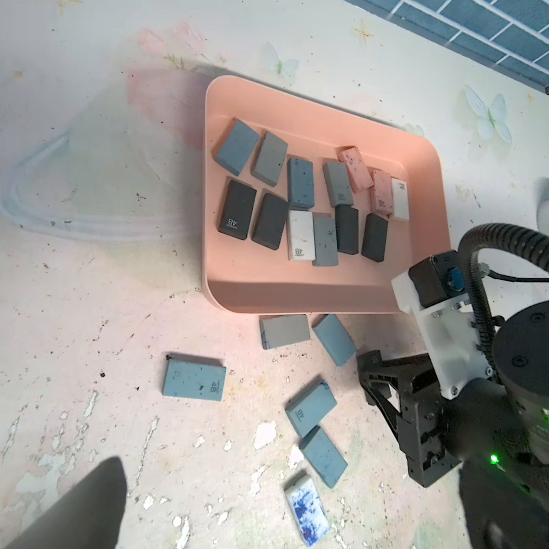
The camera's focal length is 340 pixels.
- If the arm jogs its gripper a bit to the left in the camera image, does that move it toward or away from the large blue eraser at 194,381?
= toward
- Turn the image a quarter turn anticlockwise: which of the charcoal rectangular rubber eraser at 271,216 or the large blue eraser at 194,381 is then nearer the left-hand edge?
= the charcoal rectangular rubber eraser
